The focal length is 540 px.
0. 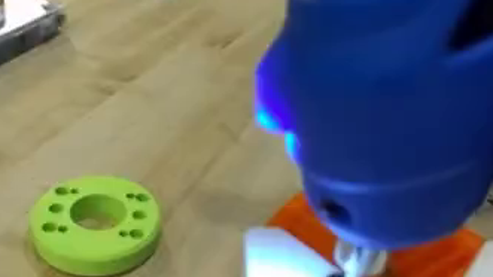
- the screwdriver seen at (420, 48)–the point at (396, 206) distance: 3.8 cm
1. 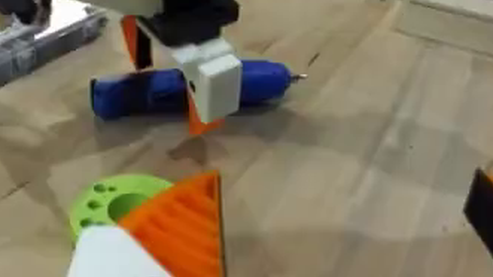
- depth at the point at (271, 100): 58.2 cm
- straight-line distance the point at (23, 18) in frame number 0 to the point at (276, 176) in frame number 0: 33.6 cm
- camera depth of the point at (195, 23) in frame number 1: 39.5 cm
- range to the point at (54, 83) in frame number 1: 54.5 cm
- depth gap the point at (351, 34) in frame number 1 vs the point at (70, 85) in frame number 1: 22.8 cm
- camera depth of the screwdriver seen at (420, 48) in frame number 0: 10.0 cm
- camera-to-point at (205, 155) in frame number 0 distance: 47.9 cm
